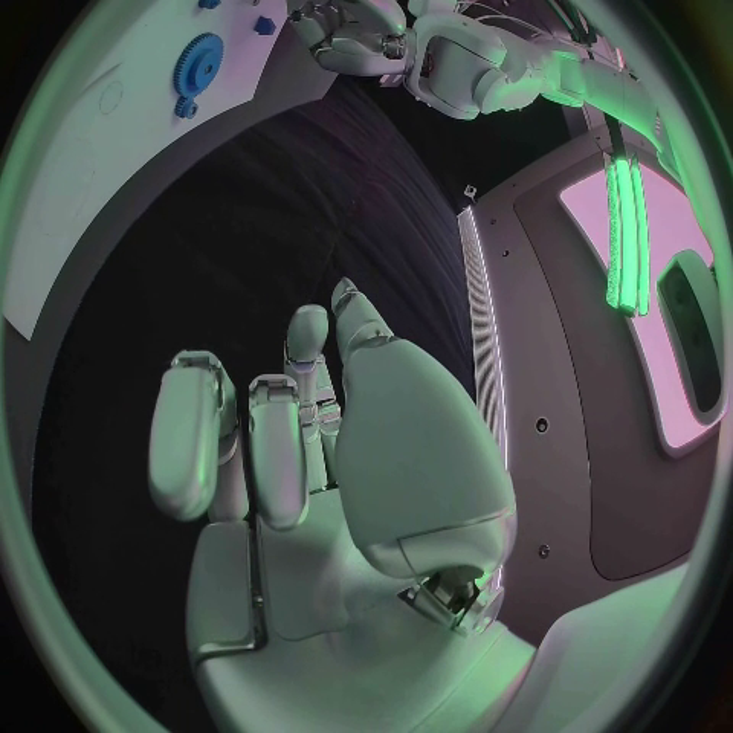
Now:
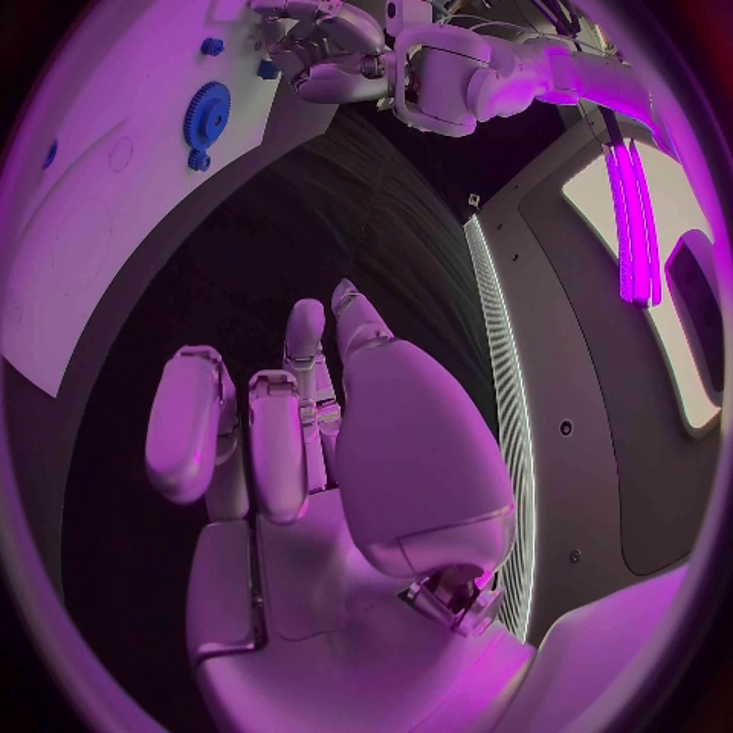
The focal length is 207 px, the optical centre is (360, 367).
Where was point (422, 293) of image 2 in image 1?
[408, 275]
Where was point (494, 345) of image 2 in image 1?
[477, 337]
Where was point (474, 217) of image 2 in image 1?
[468, 208]
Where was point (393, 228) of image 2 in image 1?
[385, 206]
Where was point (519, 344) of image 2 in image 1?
[503, 339]
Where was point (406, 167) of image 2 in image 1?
[405, 148]
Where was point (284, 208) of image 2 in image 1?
[275, 172]
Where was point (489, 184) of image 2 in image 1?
[487, 178]
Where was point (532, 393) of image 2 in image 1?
[510, 388]
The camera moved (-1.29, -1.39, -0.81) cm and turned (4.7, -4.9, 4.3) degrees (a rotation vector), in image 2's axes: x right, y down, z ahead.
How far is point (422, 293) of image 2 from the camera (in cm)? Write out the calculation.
In image 1: (408, 275)
Lens distortion: too large to triangulate
Depth by eye ≈ 123.2 cm
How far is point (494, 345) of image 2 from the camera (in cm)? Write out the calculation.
In image 1: (477, 337)
Lens distortion: too large to triangulate
Depth by eye ≈ 151.7 cm
